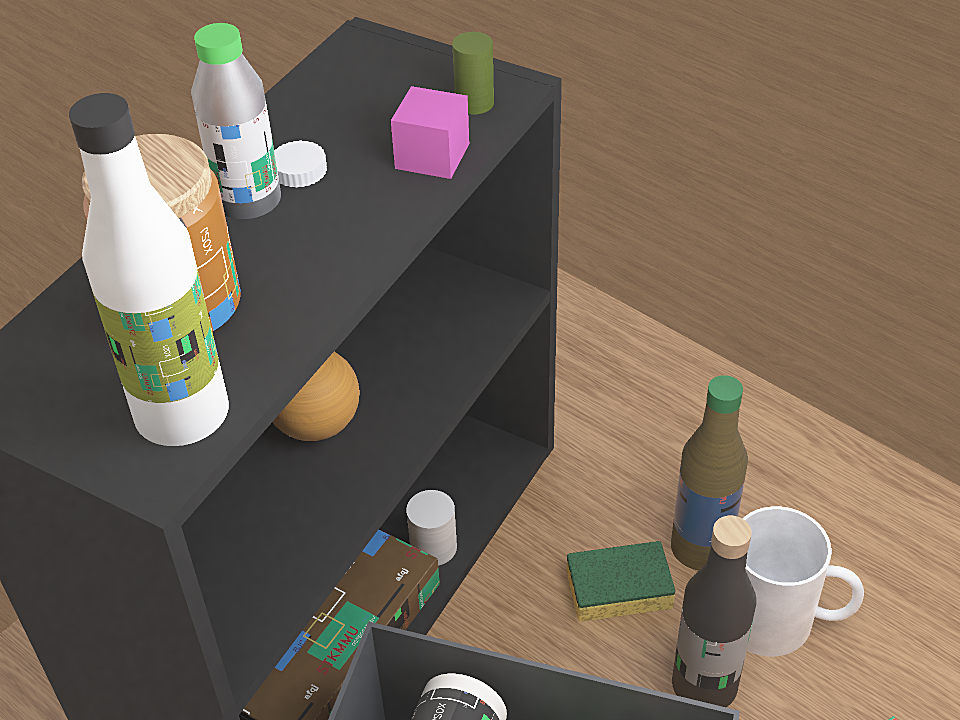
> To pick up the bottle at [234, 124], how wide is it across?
~49 mm
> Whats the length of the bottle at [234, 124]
~144 mm
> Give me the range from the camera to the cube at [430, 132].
~993 mm
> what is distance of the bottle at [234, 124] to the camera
~933 mm
